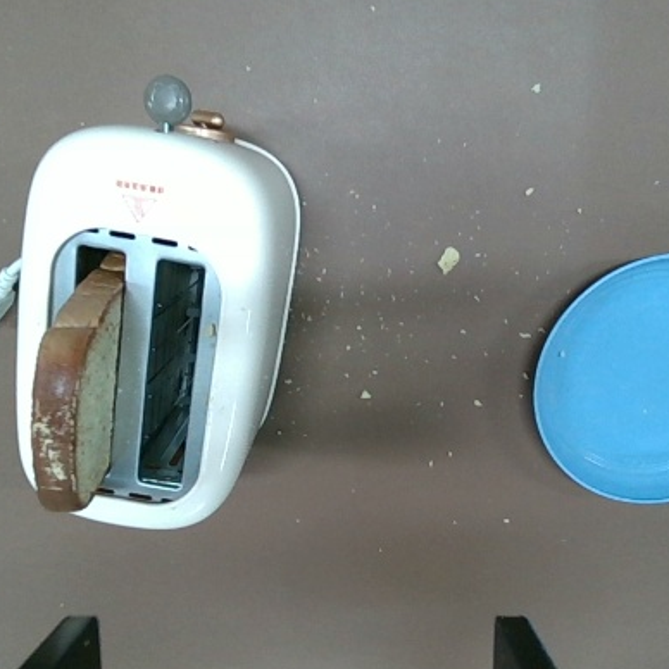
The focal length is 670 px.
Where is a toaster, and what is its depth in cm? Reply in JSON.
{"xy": [176, 199], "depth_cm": 32.8}
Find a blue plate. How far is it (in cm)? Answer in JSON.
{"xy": [668, 369], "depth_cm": 51.8}
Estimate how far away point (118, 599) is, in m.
0.593
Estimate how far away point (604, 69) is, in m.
0.458
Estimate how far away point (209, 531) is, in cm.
57.1
